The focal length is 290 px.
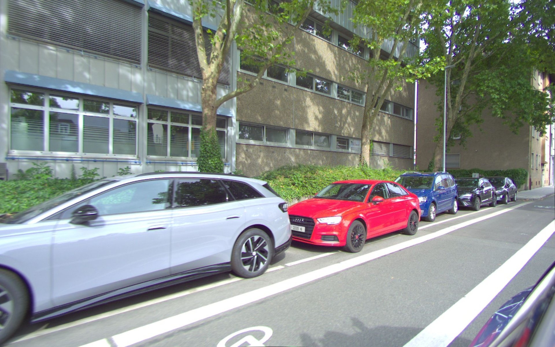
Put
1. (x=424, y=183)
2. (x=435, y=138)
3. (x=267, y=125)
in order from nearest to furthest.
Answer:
1. (x=424, y=183)
2. (x=267, y=125)
3. (x=435, y=138)

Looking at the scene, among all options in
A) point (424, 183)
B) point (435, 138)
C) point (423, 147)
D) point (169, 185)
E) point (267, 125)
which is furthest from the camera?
point (423, 147)

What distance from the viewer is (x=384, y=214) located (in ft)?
21.0

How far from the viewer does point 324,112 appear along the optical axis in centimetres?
2016

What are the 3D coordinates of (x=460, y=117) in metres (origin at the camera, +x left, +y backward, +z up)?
(-17.63, -27.17, 4.77)

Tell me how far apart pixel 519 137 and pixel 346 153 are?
727 inches

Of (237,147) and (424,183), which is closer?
(424,183)

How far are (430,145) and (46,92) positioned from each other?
34.8m

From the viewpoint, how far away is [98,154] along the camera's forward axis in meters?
11.0

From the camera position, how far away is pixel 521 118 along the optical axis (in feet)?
78.0

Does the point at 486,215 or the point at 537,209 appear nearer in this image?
the point at 486,215

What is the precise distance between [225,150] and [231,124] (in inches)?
51.0

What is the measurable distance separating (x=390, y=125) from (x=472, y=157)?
36.4 feet

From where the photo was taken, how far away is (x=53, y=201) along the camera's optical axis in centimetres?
315

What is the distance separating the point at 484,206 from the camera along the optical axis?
44.4 feet

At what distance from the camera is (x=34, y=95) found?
34.6 feet

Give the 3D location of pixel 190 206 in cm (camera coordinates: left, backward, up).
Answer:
(108, -370, -44)

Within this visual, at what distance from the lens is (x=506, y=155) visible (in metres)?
27.9

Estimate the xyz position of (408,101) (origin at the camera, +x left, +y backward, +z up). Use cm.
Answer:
(-1340, -2849, 654)

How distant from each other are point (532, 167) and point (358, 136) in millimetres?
17479

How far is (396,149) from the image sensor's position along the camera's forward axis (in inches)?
1074

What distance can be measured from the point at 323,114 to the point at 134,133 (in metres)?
12.6

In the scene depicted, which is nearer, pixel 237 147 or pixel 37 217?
pixel 37 217
